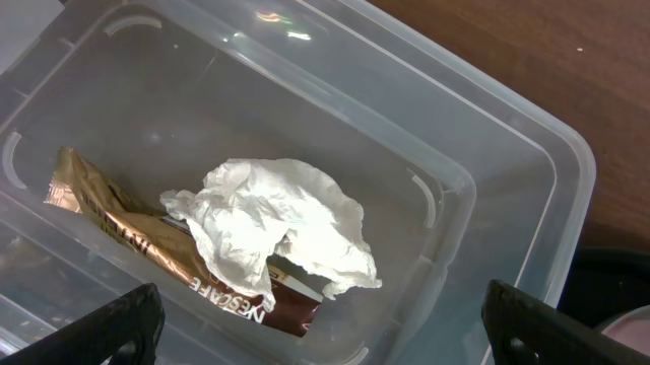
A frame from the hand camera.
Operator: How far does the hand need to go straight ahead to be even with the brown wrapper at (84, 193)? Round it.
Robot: Close to 9 cm.
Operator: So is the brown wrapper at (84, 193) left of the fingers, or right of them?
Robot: Going by the photo, left.
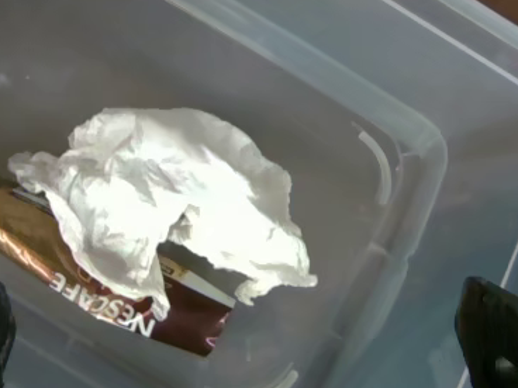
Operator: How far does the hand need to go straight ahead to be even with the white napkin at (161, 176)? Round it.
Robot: Close to 8 cm.
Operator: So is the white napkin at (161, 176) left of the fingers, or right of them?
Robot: Going by the photo, left.
